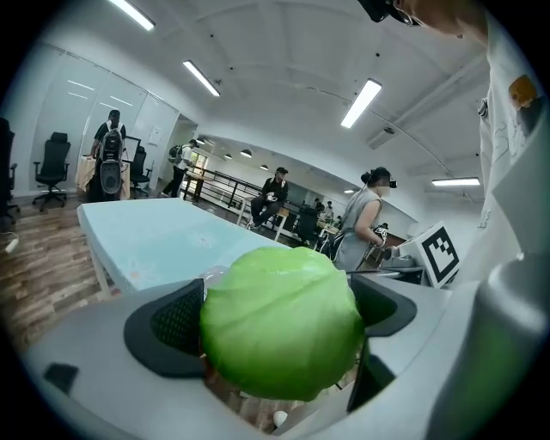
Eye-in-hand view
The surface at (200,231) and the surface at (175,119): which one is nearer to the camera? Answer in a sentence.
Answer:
Checking the surface at (200,231) against the surface at (175,119), the one with less depth is the surface at (200,231).
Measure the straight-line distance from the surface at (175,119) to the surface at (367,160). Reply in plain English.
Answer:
Straight-line distance, the surface at (175,119) to the surface at (367,160): 514 cm.
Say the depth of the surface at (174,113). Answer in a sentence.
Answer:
The scene depth at the surface at (174,113) is 218 cm.
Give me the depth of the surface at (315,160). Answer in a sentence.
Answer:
The estimated depth of the surface at (315,160) from the camera is 311 cm.
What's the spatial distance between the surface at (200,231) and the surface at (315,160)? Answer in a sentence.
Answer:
The estimated distance from the surface at (315,160) to the surface at (200,231) is 324 cm.
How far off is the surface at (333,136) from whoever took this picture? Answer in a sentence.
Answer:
In camera coordinates, the surface at (333,136) has a depth of 288 cm.
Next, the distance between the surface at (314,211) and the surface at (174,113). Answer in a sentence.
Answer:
A straight line from the surface at (314,211) to the surface at (174,113) would be 436 cm long.
